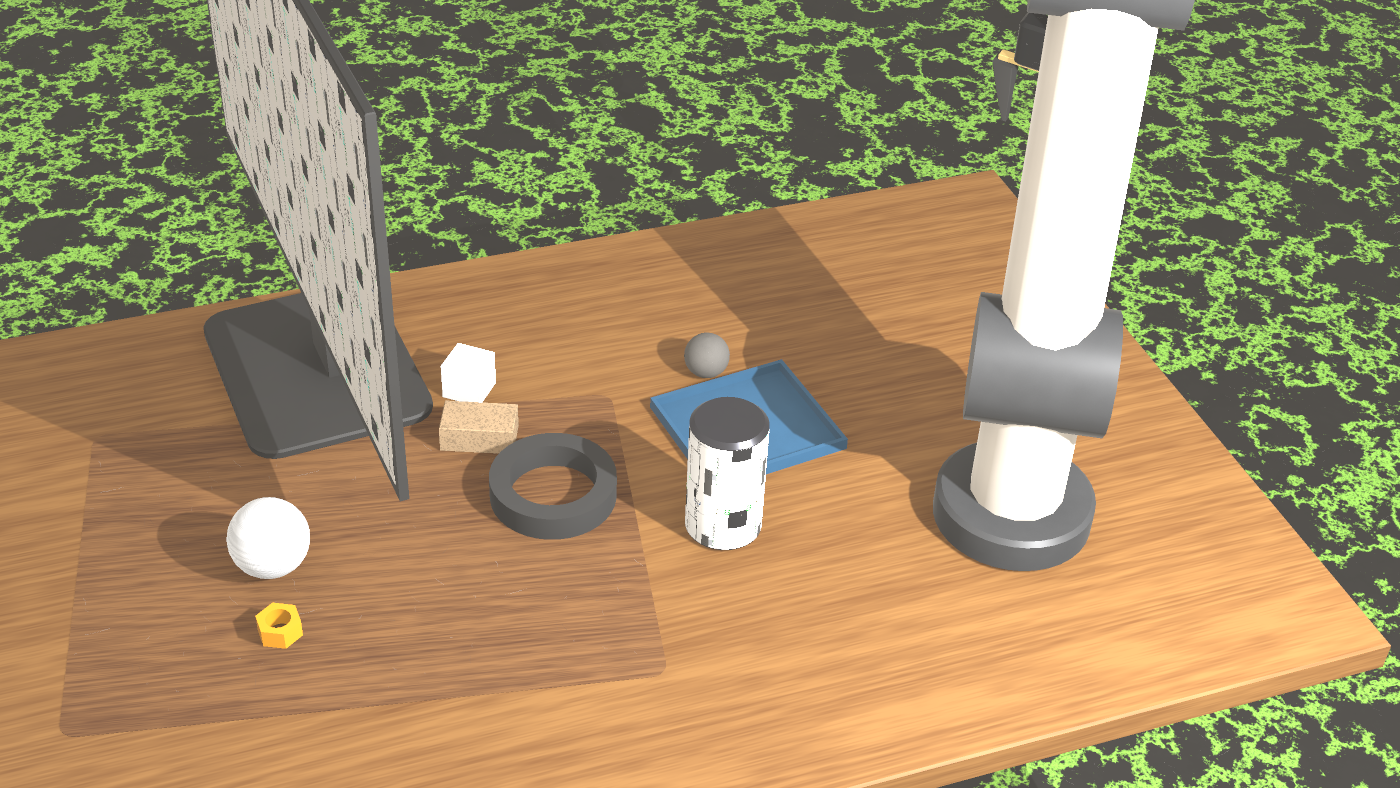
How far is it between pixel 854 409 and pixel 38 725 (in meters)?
0.76

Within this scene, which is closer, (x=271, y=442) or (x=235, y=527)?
(x=235, y=527)

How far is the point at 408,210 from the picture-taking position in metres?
3.33

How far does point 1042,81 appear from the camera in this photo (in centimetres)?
139.3

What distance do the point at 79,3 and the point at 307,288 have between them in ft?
8.20

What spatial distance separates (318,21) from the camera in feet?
4.43

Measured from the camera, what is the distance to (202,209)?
3.31m

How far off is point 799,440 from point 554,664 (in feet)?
1.12

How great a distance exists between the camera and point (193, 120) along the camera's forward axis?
11.577 ft

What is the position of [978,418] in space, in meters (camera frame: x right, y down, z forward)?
(0.226, 0.020, 1.511)

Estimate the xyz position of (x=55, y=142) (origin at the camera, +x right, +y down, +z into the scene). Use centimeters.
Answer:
(-119.6, -46.7, 345.4)

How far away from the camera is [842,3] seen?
3976 millimetres

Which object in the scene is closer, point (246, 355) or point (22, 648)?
point (22, 648)

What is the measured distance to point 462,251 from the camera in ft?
10.63

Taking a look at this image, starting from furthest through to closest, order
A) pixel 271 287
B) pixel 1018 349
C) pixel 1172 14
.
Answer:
1. pixel 271 287
2. pixel 1018 349
3. pixel 1172 14

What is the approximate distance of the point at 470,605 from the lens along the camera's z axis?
1523mm

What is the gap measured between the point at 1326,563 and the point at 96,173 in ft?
7.27
